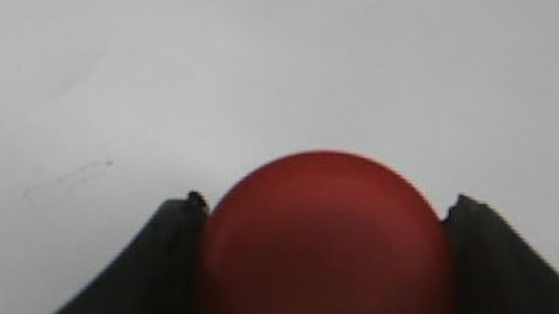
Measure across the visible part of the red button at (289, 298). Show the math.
True size ≈ 3.7 cm
Opposite edges: (194, 298), (454, 298)
Size in the image = 454 − 194 = 260 px
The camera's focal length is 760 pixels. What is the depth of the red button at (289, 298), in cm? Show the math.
Distance = focal length × true size ÷ size in the image = 760 × 3.7 ÷ 260 = 10.8 cm
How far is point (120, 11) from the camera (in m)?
0.227
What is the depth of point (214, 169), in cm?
22.1
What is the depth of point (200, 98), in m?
0.225
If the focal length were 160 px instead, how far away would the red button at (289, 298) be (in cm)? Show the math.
Distance = focal length × true size ÷ size in the image = 160 × 3.7 ÷ 260 = 2.3 cm
